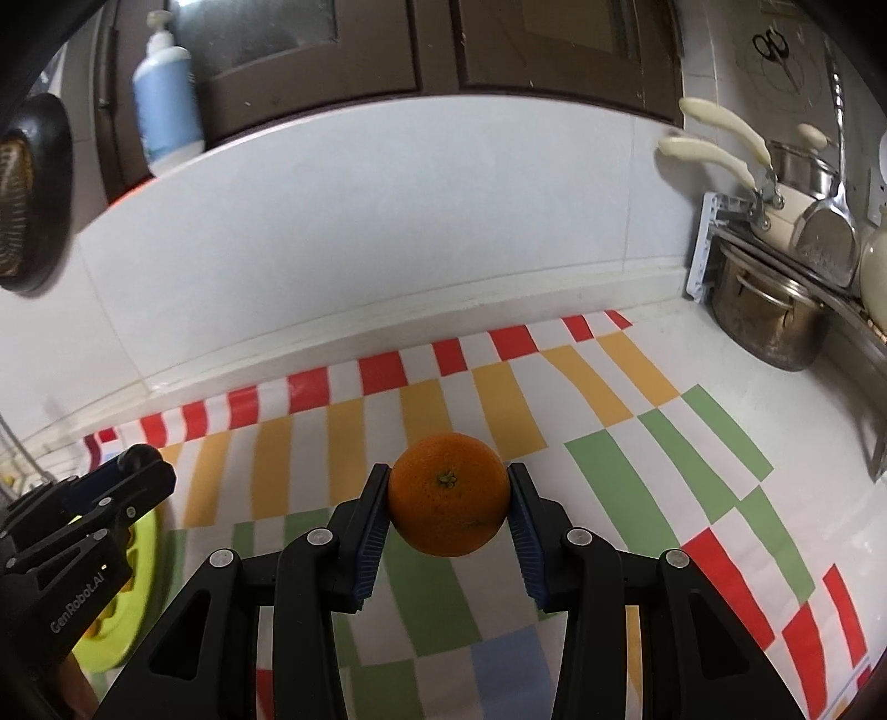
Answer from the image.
> Does the orange located at (448, 486) measure less than 2cm from side to side? Return a boolean.
false
> How far does the orange located at (448, 486) lie from the point of view of this shot?
9.5cm
